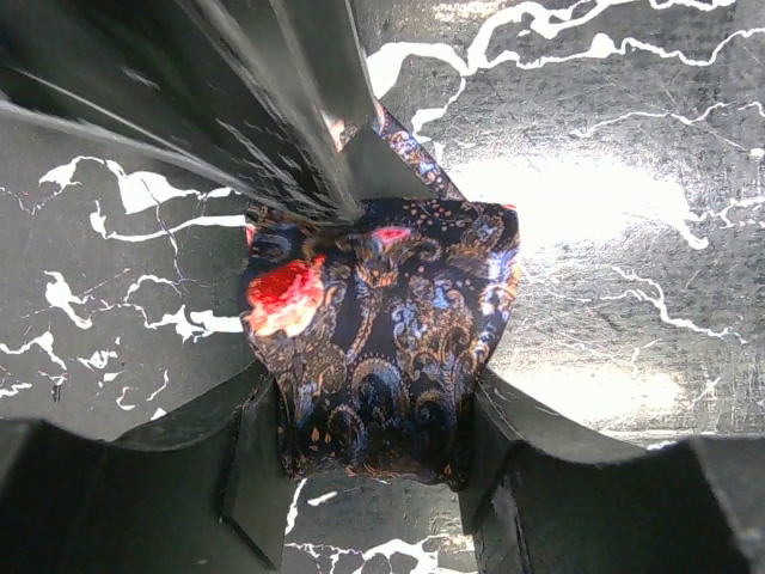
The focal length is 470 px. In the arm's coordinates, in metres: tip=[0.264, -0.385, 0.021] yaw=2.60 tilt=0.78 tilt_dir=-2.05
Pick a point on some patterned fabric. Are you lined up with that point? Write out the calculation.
Patterned fabric: pixel (375, 319)
Spot straight below the gripper: (378, 351)
Gap right in the picture ~ 0.001 m
Gap up in the picture ~ 0.016 m
Picture right, in the arm's axes = (cos(yaw), sin(yaw)) = (cos(2.60), sin(2.60)) = (-0.857, 0.516)
Picture up, in the arm's axes = (-sin(yaw), cos(yaw)) = (-0.516, -0.857)
Move = gap right * picture right + gap up * picture up = 0.001 * (-0.857, 0.516) + 0.016 * (-0.516, -0.857) = (-0.009, -0.013) m
Goal = tip + move = (0.264, -0.385) + (-0.009, -0.013) = (0.255, -0.398) m
Distance to move = sqrt((-0.009)**2 + (-0.013)**2) = 0.016 m
Lined up (within 0.02 m)? 0.016 < 0.02, so yes
